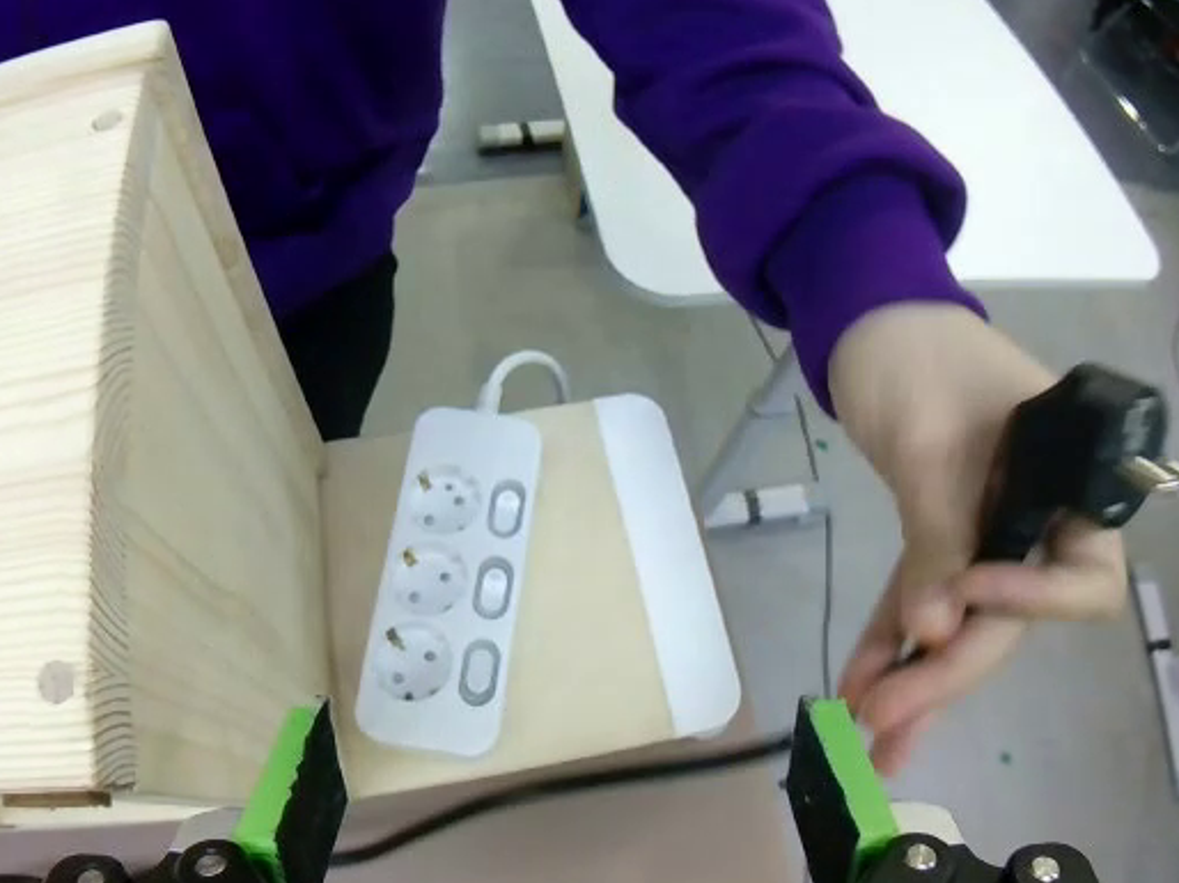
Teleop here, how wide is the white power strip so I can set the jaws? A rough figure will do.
7 cm

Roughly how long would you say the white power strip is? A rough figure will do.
17 cm

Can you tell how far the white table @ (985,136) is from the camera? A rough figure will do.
70 cm

